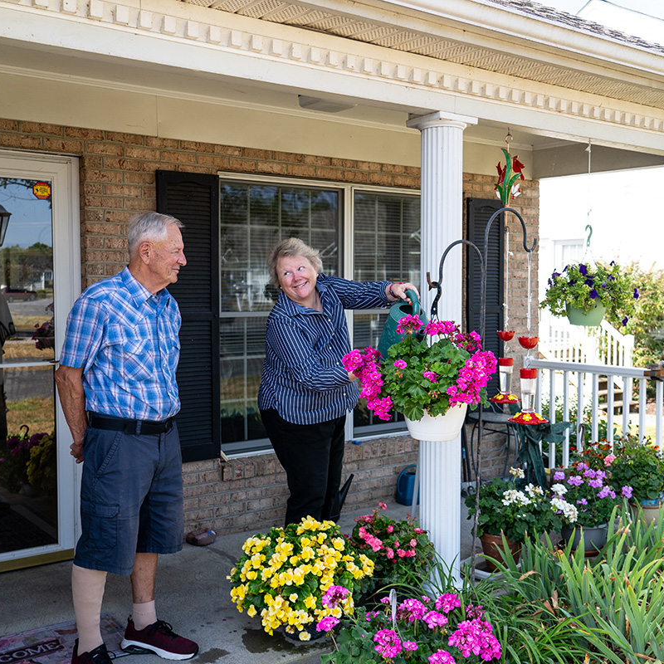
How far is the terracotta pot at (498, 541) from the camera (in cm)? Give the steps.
Endpoints: (479, 538), (521, 546)
Real span ≈ 22.4 cm
Span in the image = √((521 − 479)² + (546 − 538)²) = 43 px
Focal length ≈ 710 px
Depth = focal length × real span ÷ span in the image = 710 × 22.4 ÷ 43 = 369.9 cm
